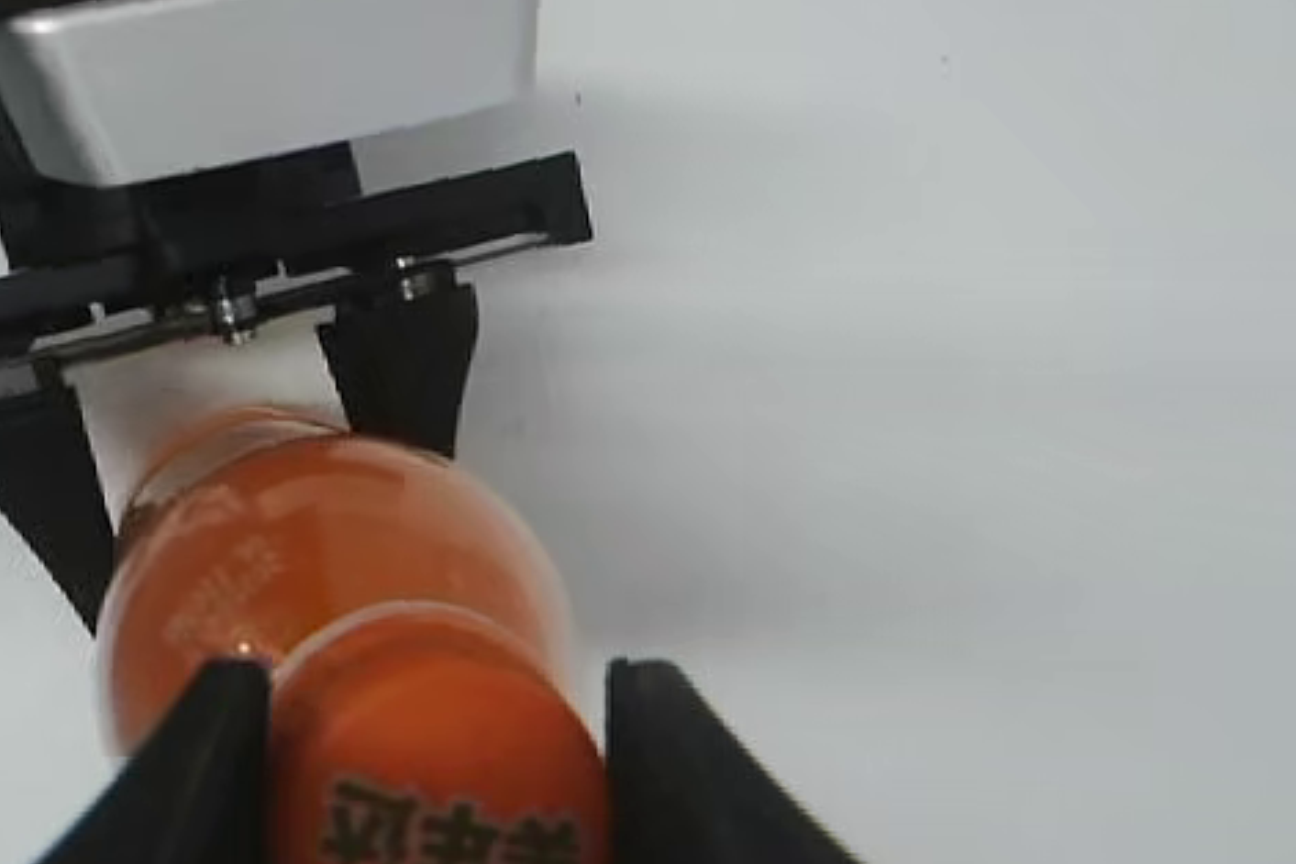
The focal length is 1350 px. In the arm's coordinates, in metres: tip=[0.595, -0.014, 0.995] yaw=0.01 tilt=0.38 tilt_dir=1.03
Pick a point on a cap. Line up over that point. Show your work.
Cap: pixel (436, 835)
Going straight down, the gripper lands at: (442, 769)
Error right in the picture ~ -0.004 m
Error up in the picture ~ -0.001 m
Picture right, in the arm's axes = (cos(yaw), sin(yaw)) = (cos(0.01), sin(0.01)) = (1.000, 0.010)
Picture up, in the arm's axes = (-sin(yaw), cos(yaw)) = (-0.010, 1.000)
Move = error right * picture right + error up * picture up = -0.004 * (1.000, 0.010) + (-0.001) * (-0.010, 1.000) = (-0.004, -0.001) m
New position = tip + move = (0.595, -0.014) + (-0.004, -0.001) = (0.591, -0.015) m
Distance to move = sqrt((-0.004)**2 + (-0.001)**2) = 0.004 m
Already lined up (within 0.02 m)? 0.004 < 0.02, so yes
